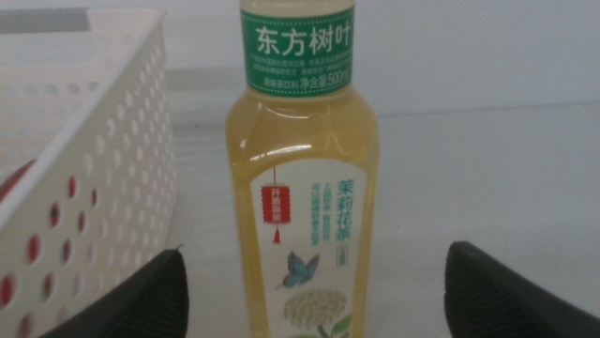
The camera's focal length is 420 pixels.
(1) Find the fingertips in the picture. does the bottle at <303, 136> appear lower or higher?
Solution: In the picture, the bottle at <303, 136> appears higher than the fingertips.
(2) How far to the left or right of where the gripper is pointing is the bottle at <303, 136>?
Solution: Something like 0.4 cm to the left.
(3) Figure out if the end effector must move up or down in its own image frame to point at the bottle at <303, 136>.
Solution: Camera frame says up.
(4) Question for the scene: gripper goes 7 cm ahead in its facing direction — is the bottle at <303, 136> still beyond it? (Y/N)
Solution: N
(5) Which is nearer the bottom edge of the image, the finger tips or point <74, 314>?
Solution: Point <74, 314> is nearer the bottom of the image than the finger tips.
